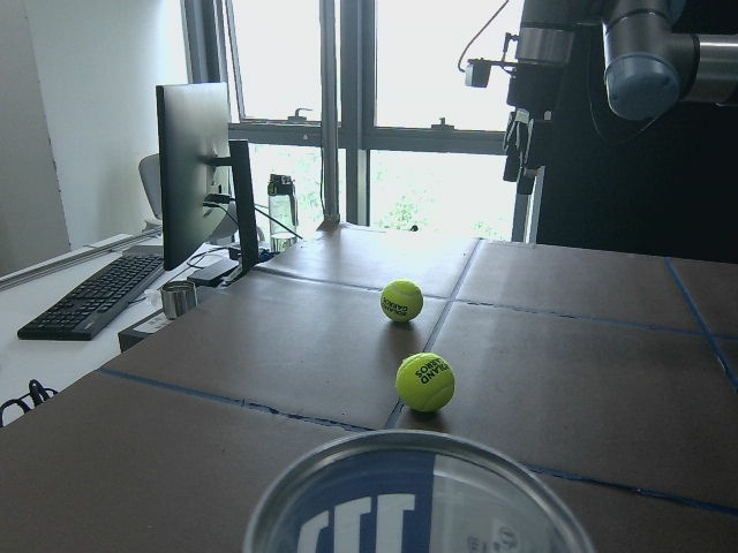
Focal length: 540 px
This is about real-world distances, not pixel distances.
The straight-line distance between the spot at pixel (63, 150) and the spot at pixel (68, 287) is 3.8 ft.
From the look of it, the spot at pixel (68, 287) is 4.1 ft from the camera.
Out of the spot at pixel (62, 112) and the spot at pixel (323, 360), closest to the camera is the spot at pixel (323, 360).
The estimated depth of the spot at pixel (208, 234) from the camera is 3.9 ft.
distance from the spot at pixel (208, 234) to the spot at pixel (118, 486) is roughly 2.4 ft
Of the spot at pixel (72, 53) and the spot at pixel (118, 486), the camera is closer to the spot at pixel (118, 486).
The depth of the spot at pixel (63, 150) is 7.0 ft.
